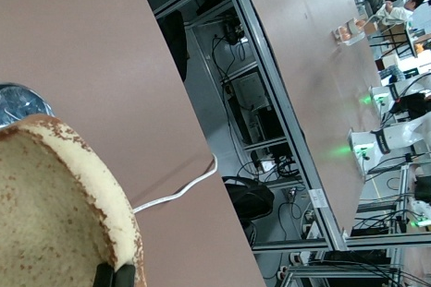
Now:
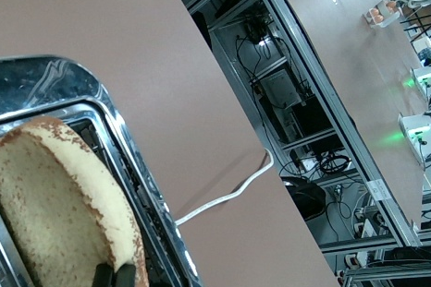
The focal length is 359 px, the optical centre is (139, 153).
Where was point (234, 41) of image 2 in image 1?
[211, 40]
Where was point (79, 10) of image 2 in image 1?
[50, 16]
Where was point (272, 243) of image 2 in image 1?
[206, 240]
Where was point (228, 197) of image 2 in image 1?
[170, 197]
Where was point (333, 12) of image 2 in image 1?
[302, 27]
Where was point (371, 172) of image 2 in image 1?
[313, 181]
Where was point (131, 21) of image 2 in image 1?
[100, 29]
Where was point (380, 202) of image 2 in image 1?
[318, 209]
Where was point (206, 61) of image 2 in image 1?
[168, 70]
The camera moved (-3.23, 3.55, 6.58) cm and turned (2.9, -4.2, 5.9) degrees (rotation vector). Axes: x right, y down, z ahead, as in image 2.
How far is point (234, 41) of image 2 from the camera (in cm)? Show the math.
Same point in image 1: (211, 40)
Lens distortion: small
Without the rotation = (211, 40) rotated by (-2.9, 4.2, -5.9) degrees = (226, 50)
Disparity in y = 50 - 41 = 9 px, too small to triangulate
Depth by eye ≈ 231.8 cm
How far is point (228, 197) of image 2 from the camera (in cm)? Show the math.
Same point in image 1: (170, 197)
Lens distortion: small
Without the rotation = (170, 197) rotated by (-2.9, 4.2, -5.9) degrees = (202, 211)
Disparity in x = 202 - 228 = -26 px
Pixels from centre = 202 - 139 = 63 px
Depth = (focal length · move right - pixels from centre · move ahead) / disparity = (359 · (-3.23) - 63 · 6.58) / (-26) = (-1159.57 - 414.54) / (-26) = -1574.11 / (-26) = 60.5 cm
